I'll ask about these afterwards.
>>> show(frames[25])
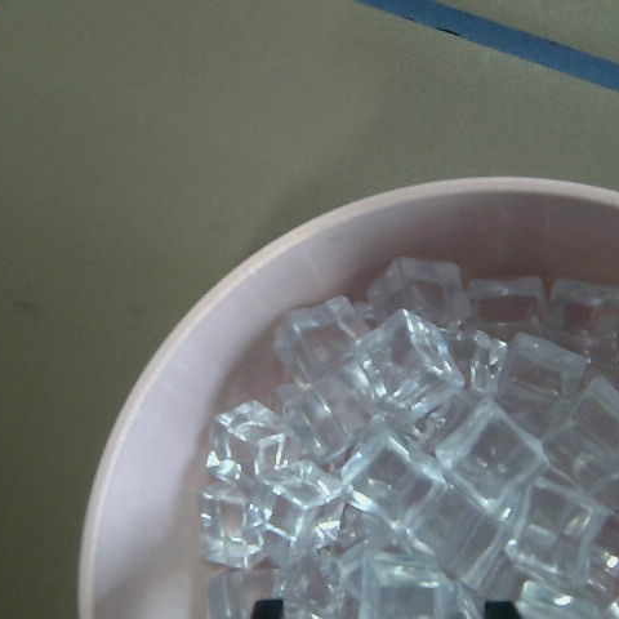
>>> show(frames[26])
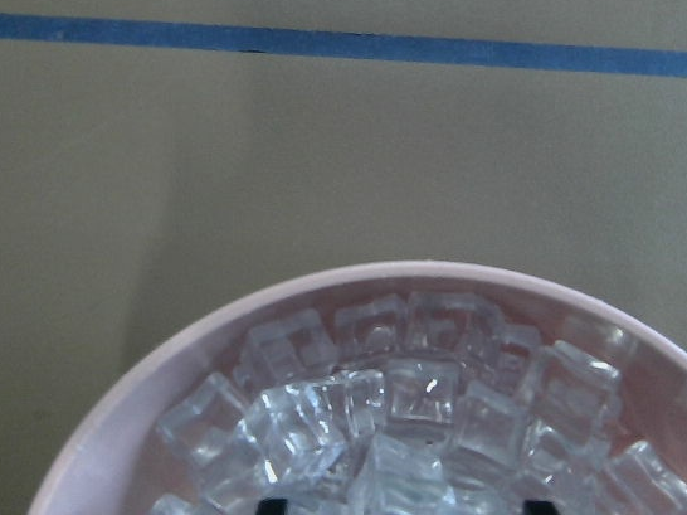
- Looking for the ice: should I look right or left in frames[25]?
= right
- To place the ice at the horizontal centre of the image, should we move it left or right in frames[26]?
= right
